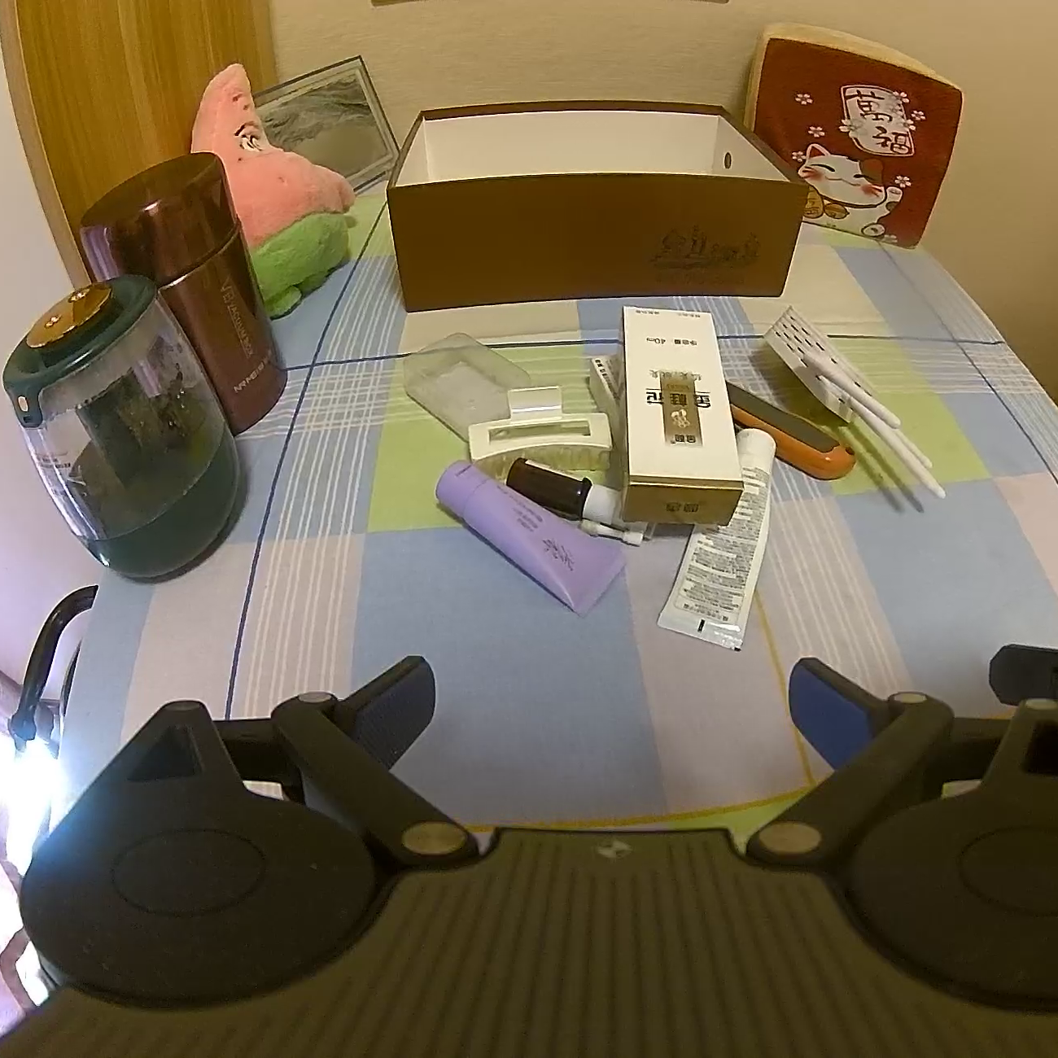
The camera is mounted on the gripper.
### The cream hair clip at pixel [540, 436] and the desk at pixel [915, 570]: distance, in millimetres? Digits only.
245

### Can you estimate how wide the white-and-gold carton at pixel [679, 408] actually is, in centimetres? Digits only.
5.8

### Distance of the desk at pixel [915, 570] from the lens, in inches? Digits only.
13.5

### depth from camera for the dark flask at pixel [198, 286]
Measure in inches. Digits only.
11.4

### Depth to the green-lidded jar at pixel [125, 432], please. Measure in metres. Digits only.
0.225

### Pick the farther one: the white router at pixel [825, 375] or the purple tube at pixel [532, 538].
white router

